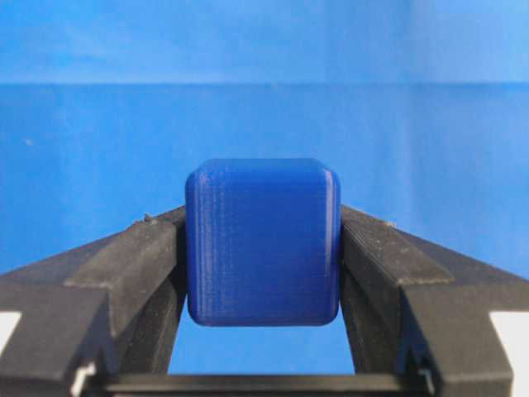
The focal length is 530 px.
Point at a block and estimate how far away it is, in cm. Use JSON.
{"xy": [263, 217], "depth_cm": 12.9}
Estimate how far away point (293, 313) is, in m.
0.13
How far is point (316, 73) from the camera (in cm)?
35.9
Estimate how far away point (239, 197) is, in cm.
12.8
